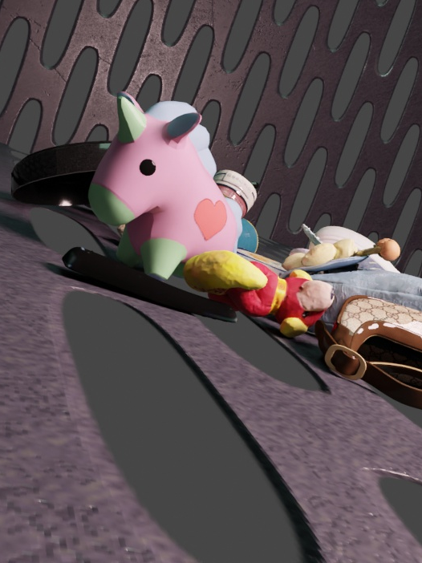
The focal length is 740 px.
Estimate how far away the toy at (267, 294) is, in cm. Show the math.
Edge pixels: (193, 256), (318, 320)
Real size ≈ 13.0 cm
Apparent size = √((318 - 193)² + (320 - 256)²) = 140 px
Distance from the camera = focal length · real size / apparent size = 740 · 13.0 / 140 = 68.7 cm
